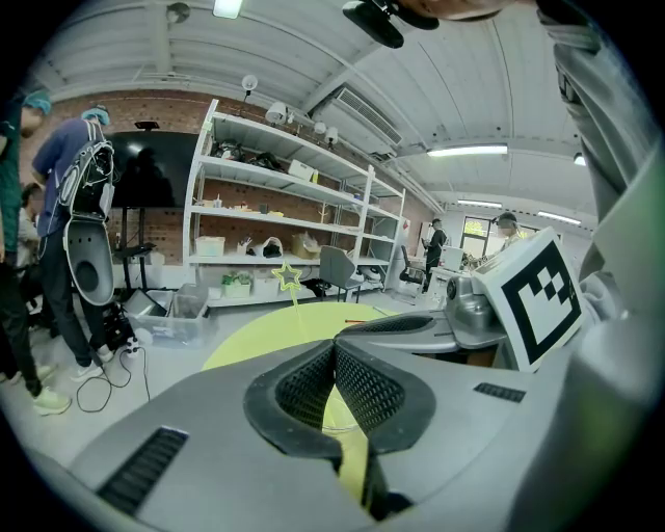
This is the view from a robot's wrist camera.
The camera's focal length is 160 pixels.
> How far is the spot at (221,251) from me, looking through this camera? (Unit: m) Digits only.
1.338
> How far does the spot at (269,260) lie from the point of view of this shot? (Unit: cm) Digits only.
161.1
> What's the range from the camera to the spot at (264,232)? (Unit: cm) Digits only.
213.3
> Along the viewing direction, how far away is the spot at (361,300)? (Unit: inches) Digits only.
106.7
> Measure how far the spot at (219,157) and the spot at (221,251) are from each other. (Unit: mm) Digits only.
903
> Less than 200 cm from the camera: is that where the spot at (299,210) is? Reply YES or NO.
NO
